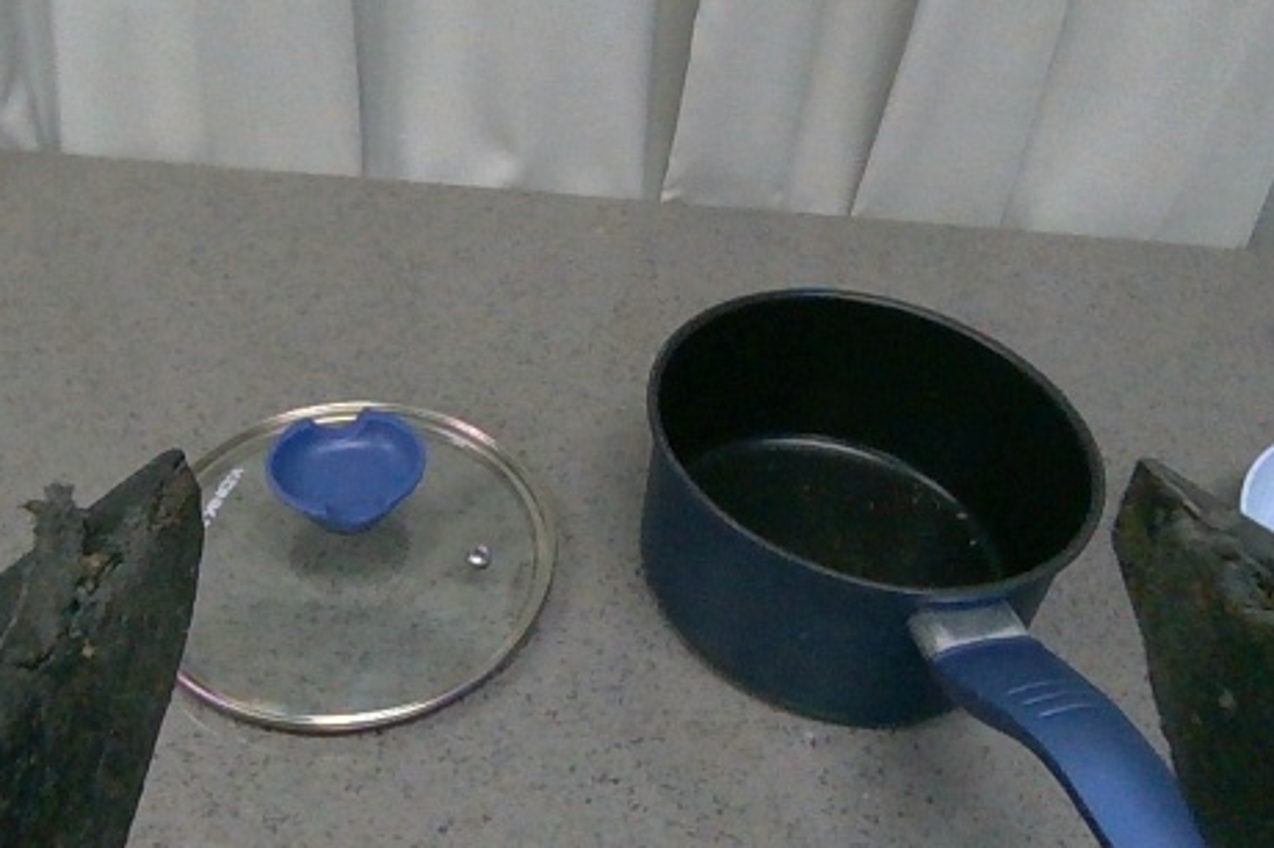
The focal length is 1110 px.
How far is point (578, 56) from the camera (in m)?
0.668
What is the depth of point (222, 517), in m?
0.470
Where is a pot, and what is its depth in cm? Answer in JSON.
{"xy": [874, 487], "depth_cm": 50.4}
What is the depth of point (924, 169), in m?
0.701
